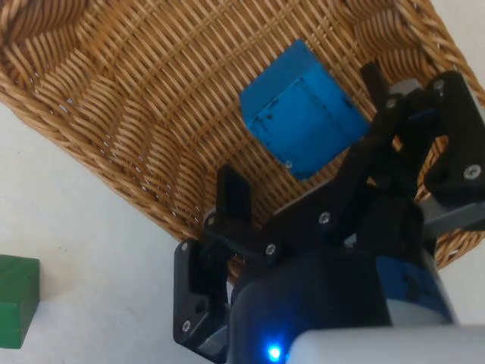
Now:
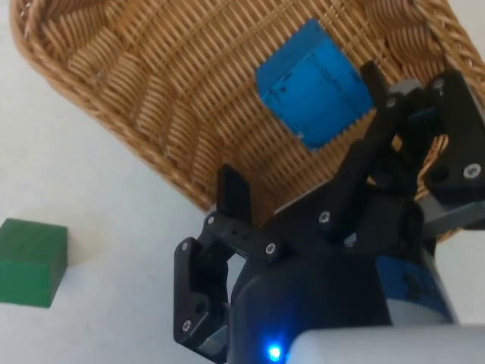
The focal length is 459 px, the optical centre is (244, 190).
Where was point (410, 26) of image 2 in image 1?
[403, 47]
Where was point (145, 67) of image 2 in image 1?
[120, 91]
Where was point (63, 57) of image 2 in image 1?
[29, 84]
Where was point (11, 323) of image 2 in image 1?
out of view
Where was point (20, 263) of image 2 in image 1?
out of view
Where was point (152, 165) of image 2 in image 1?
[129, 198]
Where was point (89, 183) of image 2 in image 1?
[61, 213]
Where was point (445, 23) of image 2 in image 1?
[441, 45]
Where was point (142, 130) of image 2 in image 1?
[117, 161]
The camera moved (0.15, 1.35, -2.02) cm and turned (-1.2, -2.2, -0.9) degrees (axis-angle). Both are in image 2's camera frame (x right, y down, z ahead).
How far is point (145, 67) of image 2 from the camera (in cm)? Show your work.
Same point in image 1: (120, 91)
Lens distortion: small
Corrected for the turn = (120, 91) rotated by (1.2, 2.2, 0.9) degrees = (140, 80)
Shift in y = 80 − 67 = 13 px
Pixels from centre = 80 − 190 = -110 px
Depth = (focal length × move down − pixels from centre × move ahead) / shift = (459 × 1.35 − (-110) × (-2.02)) / 13 = (619.65 − 222.2) / 13 = 397.45 / 13 = 30.6 cm
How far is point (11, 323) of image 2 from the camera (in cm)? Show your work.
Same point in image 1: out of view, so can't triangulate
Depth ≈ 46.1 cm
